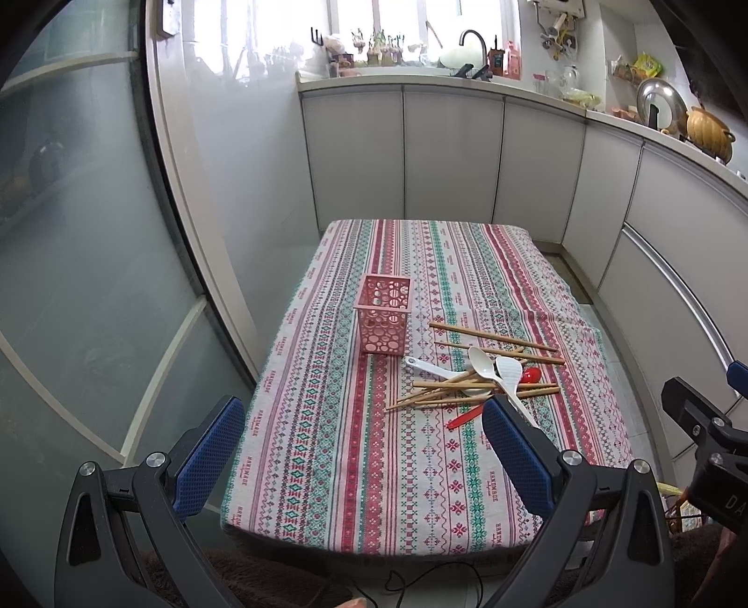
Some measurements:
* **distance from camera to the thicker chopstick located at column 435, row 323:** 49 cm
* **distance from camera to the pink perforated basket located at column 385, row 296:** 43 cm
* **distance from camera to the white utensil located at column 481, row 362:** 40 cm
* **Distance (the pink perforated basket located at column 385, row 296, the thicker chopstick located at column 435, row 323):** 11 cm
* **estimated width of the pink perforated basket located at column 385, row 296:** 7 cm
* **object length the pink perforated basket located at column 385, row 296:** 12 cm
